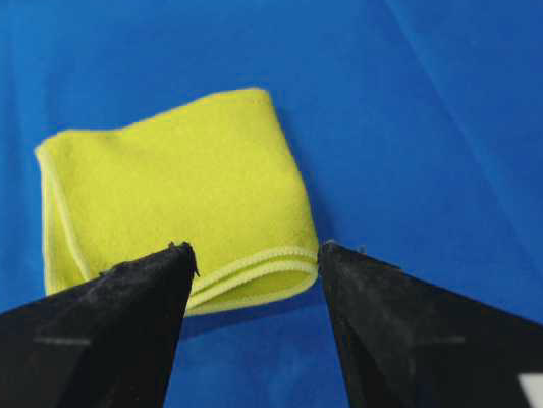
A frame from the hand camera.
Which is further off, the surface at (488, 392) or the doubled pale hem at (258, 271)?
doubled pale hem at (258, 271)
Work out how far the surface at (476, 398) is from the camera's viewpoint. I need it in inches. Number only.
3.0
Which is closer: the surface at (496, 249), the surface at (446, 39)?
surface at (496, 249)
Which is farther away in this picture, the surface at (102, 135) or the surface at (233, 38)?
surface at (233, 38)
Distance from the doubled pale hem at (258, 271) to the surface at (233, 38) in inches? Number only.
8.7
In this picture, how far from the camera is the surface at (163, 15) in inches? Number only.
20.4
